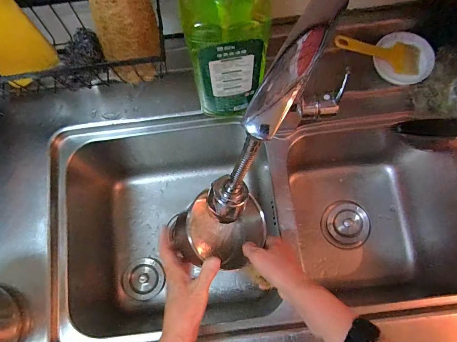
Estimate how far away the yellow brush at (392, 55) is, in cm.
54.0
